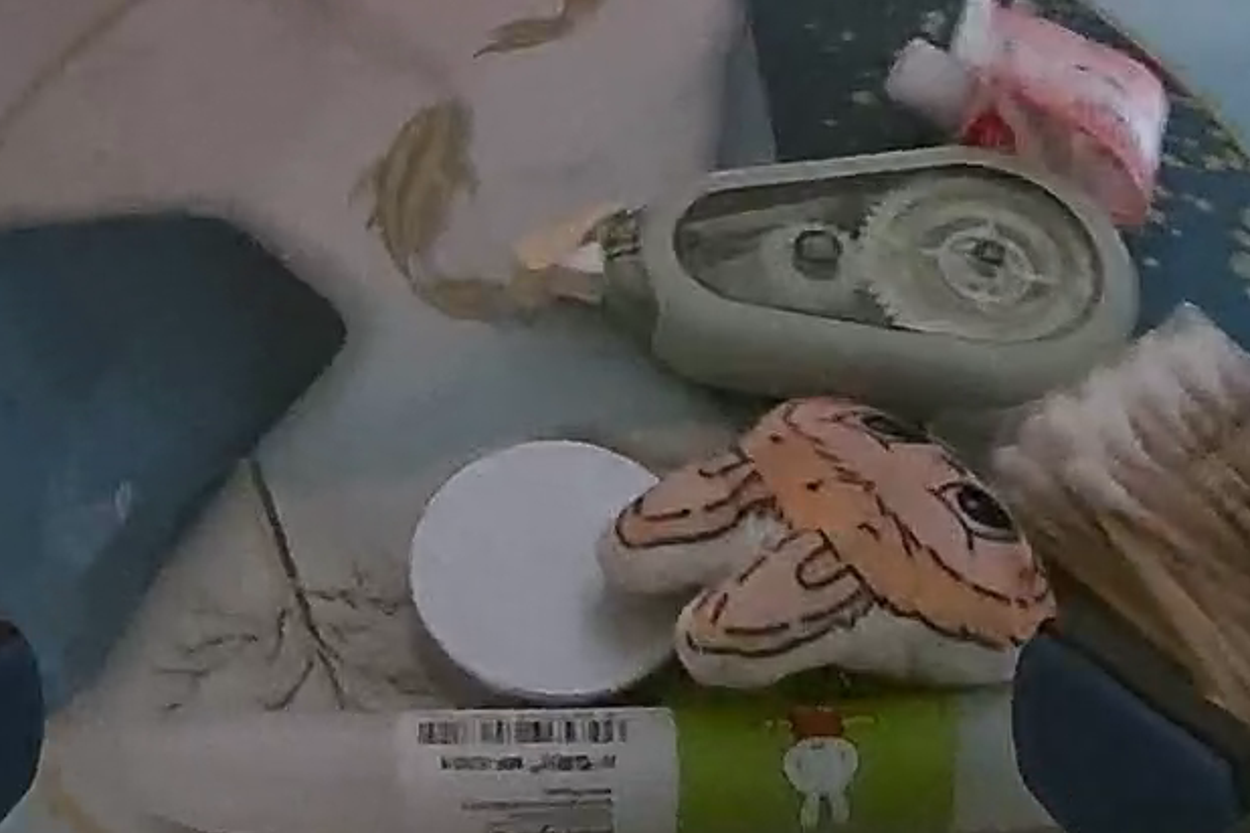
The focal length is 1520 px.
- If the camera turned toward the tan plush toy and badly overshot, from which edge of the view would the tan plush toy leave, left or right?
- left
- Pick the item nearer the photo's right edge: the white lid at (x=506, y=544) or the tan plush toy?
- the tan plush toy
